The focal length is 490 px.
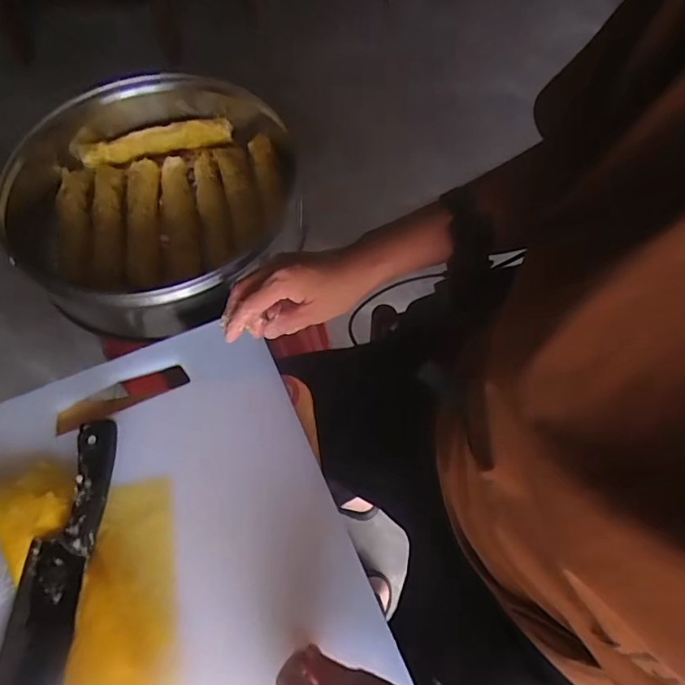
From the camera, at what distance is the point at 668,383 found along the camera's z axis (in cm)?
21.2

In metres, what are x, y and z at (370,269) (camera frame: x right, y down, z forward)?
(0.025, -0.065, 0.432)

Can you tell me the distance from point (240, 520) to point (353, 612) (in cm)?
13.1

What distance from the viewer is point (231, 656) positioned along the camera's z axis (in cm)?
40.7

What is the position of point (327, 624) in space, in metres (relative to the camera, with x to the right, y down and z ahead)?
(-0.014, 0.246, 0.427)

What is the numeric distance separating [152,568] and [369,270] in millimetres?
329

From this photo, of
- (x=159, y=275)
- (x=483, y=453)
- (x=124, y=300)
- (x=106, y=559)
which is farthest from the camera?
(x=159, y=275)

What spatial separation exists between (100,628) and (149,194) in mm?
567

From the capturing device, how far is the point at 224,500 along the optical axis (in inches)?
18.57

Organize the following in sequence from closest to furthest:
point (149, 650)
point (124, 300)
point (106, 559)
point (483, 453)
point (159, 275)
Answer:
point (483, 453) → point (149, 650) → point (106, 559) → point (124, 300) → point (159, 275)

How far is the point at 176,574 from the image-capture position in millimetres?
435

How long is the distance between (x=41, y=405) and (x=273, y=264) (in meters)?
0.31

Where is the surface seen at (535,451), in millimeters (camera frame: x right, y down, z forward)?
(99, 56, 251)

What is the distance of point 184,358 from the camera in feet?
1.76

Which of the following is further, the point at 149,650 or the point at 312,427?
the point at 312,427

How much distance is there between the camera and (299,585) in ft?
1.45

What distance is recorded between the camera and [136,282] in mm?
650

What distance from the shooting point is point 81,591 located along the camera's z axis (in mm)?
423

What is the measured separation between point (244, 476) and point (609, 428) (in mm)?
352

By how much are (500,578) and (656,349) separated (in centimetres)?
22.5

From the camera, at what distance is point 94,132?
76.6 cm

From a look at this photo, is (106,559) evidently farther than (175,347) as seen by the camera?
No
